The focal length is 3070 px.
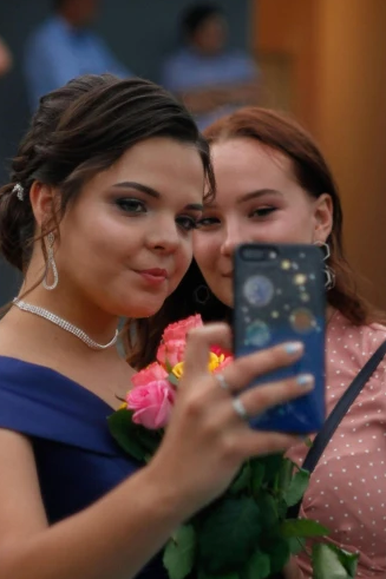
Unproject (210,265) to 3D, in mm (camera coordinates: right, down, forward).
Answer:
(33, -44, 5679)

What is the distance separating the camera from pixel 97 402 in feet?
15.1

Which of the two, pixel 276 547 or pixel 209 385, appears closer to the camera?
pixel 209 385

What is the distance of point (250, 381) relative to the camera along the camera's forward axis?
11.5 feet

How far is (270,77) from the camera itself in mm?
24443

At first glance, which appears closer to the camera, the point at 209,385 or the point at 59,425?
the point at 209,385

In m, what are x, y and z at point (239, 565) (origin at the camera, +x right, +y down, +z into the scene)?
(0.07, 0.40, 4.49)

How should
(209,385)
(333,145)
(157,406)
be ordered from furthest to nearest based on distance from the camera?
(333,145) > (157,406) > (209,385)

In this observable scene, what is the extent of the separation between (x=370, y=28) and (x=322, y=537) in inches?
680

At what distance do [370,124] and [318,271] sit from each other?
18311mm

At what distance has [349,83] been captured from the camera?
23.0 m

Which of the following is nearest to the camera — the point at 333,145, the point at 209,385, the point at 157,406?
the point at 209,385

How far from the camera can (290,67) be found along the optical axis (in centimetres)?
2497

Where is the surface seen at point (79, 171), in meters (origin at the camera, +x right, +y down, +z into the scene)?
(-0.17, -0.17, 4.51)

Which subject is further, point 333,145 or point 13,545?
point 333,145

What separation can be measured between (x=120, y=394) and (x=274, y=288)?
102 cm

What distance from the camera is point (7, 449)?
4126 millimetres

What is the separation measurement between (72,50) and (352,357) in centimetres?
1210

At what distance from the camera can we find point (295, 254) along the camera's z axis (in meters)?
3.93

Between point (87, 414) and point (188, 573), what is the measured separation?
0.28 meters

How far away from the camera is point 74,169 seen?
456 cm

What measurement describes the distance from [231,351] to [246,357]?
0.62 ft

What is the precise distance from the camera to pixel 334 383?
5.51 meters
